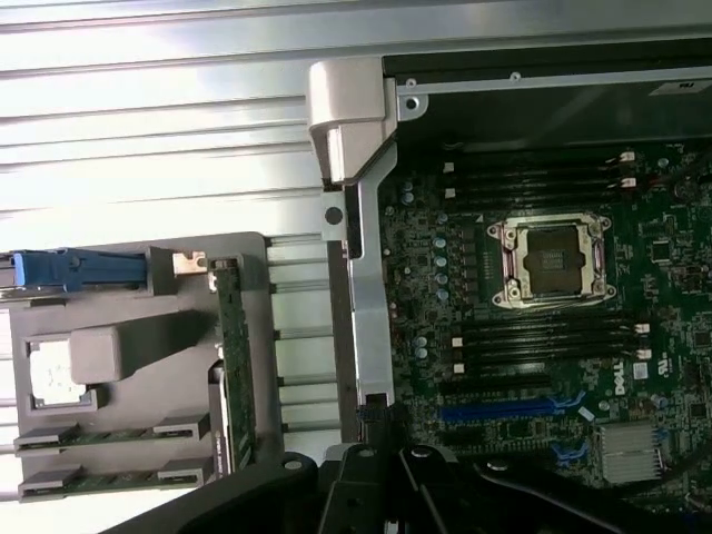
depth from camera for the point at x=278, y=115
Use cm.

37.4

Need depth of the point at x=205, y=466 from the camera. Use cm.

34.9

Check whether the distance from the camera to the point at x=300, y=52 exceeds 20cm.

Yes.

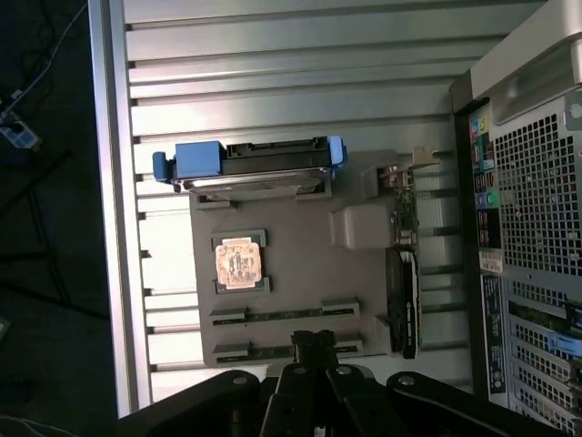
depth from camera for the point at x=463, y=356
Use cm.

36.8

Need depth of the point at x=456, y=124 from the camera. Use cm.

35.4

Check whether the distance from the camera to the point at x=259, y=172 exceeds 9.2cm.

Yes.

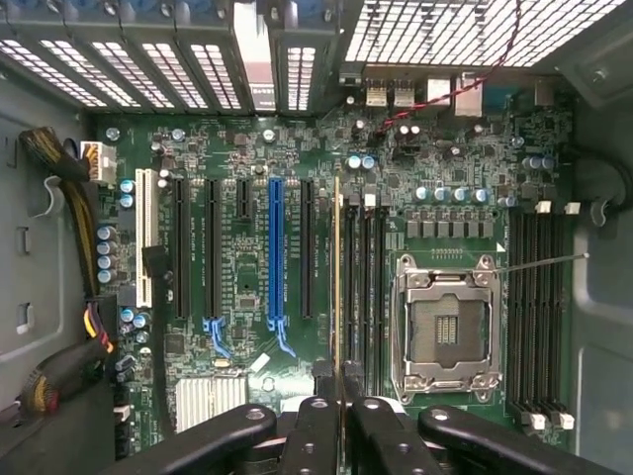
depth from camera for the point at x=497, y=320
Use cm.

26.7

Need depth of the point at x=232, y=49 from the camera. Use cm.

16.4

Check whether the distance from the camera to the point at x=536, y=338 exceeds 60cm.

No.

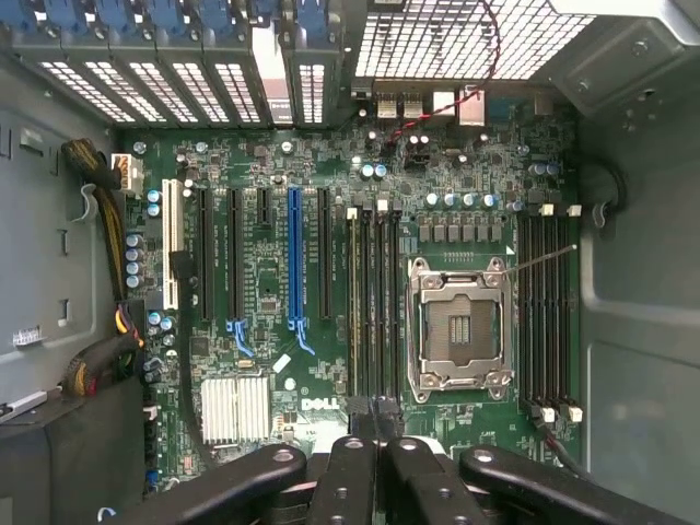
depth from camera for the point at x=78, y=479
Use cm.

19.6

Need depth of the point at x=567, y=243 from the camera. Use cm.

31.1

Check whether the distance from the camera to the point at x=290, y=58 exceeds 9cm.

Yes.

